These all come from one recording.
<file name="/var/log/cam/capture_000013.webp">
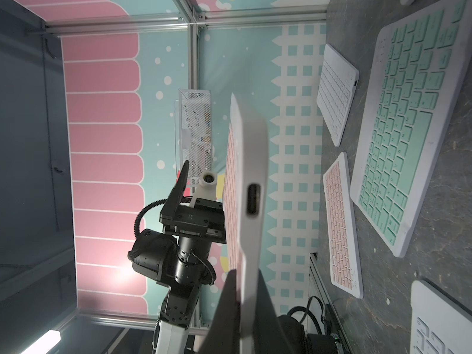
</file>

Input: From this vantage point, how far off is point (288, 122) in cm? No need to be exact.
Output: 65
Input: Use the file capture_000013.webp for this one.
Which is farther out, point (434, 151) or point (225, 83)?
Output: point (225, 83)
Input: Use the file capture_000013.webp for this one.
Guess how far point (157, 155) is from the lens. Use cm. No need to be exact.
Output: 73
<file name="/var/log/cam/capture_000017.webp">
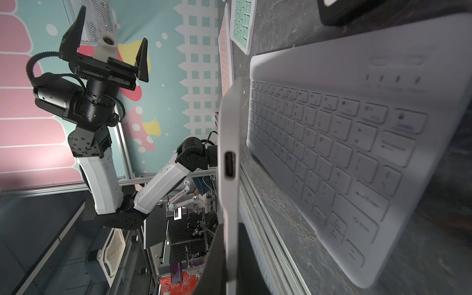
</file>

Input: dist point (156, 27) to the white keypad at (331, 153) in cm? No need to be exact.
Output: 72
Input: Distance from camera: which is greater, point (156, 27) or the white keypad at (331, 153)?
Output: point (156, 27)
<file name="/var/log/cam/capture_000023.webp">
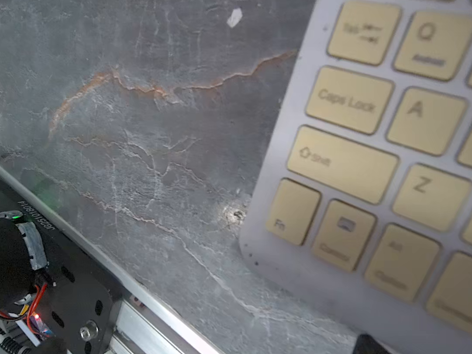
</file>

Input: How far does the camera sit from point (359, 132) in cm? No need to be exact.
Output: 9
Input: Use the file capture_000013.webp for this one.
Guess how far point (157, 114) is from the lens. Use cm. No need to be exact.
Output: 72
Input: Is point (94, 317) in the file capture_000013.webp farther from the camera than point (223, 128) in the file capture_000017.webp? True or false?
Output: true
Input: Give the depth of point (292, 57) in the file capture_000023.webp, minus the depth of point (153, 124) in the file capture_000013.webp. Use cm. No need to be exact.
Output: -59
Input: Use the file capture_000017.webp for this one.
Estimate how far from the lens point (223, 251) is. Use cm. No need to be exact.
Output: 7
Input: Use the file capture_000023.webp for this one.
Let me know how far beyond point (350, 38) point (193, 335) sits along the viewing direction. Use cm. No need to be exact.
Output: 7
